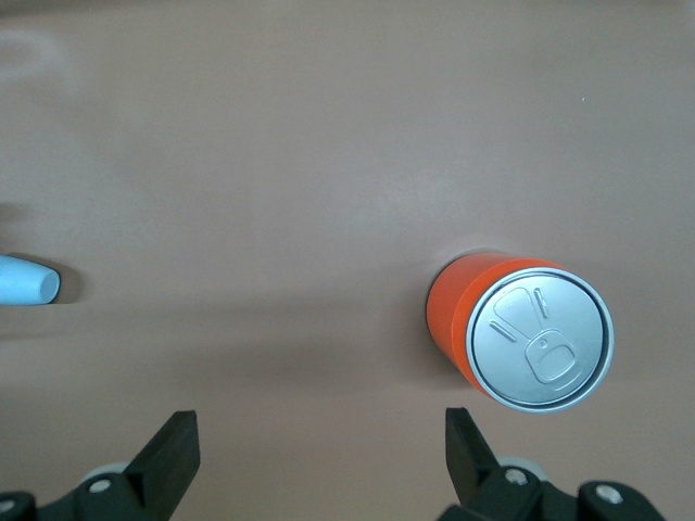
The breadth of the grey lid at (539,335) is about 164 mm.
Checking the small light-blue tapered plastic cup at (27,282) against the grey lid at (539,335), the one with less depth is the grey lid.
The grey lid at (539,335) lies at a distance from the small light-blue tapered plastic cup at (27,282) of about 703 mm.
